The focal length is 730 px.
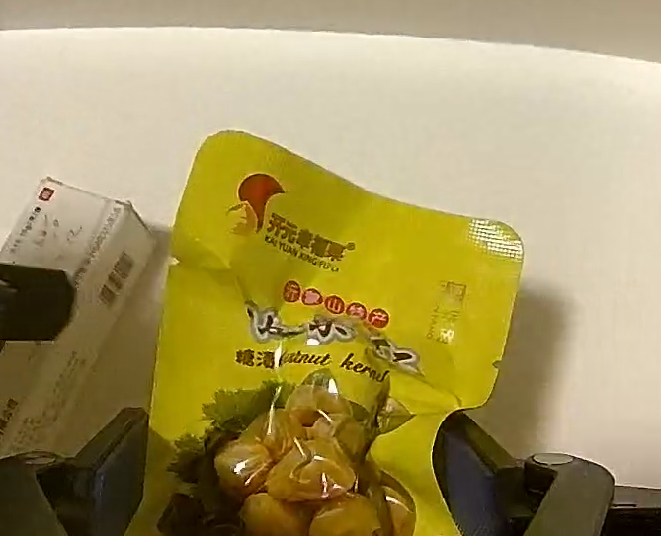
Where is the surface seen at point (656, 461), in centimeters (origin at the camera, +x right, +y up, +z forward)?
(9.6, -5.7, 19.8)

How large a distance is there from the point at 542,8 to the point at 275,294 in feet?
0.52

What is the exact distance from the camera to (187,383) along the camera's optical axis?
0.14 metres

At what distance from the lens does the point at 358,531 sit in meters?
0.13

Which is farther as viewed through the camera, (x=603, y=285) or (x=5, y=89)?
(x=5, y=89)

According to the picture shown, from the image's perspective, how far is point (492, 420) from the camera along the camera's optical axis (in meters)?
0.21

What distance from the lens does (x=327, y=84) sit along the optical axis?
27.0 cm

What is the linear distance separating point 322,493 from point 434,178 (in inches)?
5.65

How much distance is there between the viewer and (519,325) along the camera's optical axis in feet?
0.73

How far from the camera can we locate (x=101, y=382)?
23.4 cm

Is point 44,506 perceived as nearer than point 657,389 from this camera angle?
Yes

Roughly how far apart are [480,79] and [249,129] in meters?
0.09

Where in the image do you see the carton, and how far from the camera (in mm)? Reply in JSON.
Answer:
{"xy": [59, 375], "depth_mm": 220}

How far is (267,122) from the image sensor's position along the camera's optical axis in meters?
0.27

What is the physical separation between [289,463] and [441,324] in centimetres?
4.3

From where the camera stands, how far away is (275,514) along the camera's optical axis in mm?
128

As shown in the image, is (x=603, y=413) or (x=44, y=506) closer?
(x=44, y=506)

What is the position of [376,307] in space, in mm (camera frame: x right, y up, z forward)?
(9, -8, 150)
